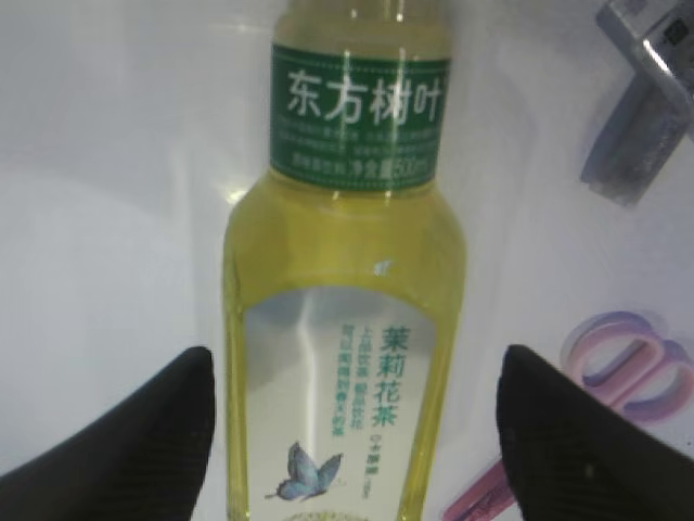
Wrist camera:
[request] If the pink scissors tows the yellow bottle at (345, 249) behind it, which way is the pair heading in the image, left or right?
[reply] right
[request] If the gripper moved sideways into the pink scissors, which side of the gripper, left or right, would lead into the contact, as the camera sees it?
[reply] right
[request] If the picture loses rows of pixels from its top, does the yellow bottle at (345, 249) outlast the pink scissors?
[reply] no
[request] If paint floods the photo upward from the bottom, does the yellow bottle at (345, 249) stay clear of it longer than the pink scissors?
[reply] yes
